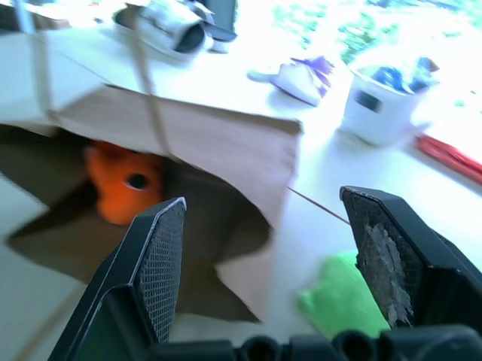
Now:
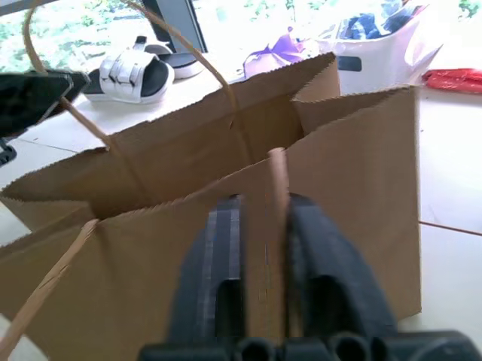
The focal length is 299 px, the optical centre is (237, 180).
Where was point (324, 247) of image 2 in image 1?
on the gripper
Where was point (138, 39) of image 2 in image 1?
out of view
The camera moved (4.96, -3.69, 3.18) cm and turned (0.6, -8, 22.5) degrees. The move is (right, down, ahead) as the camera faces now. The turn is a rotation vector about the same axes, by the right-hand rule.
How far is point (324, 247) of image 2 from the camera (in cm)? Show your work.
Same point in image 1: it moves with the camera, so can't triangulate
Depth by eye ≈ 6.9 cm
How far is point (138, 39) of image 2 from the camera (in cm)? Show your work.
Same point in image 1: out of view, so can't triangulate
Depth by eye ≈ 59.3 cm
